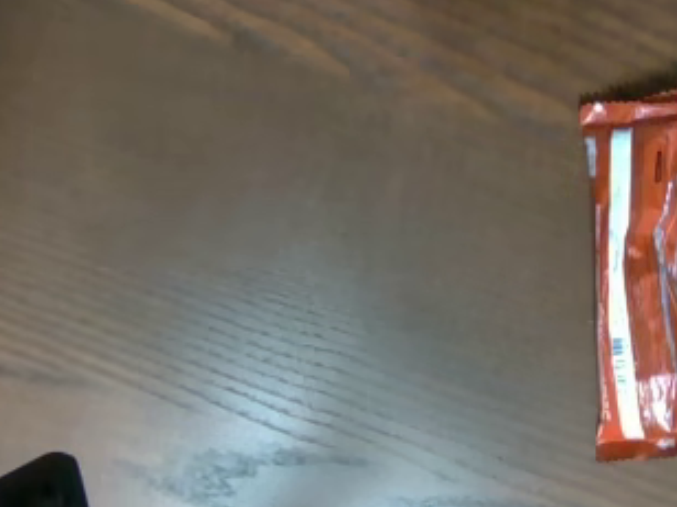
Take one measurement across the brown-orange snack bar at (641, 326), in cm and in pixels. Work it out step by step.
Actual span ≈ 17.8 cm
Edges: (636, 100), (645, 458)
Span in the image = √((645 - 636)² + (458 - 100)²) = 358 px
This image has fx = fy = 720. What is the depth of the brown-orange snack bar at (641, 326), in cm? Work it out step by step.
Depth = focal length · actual span / span in the image = 720 · 17.8 / 358 = 35.8 cm
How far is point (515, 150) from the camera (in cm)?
35.2
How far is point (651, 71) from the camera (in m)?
0.350
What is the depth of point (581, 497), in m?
0.368
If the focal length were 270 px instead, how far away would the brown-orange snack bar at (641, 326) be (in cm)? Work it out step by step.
Depth = focal length · actual span / span in the image = 270 · 17.8 / 358 = 13.4 cm
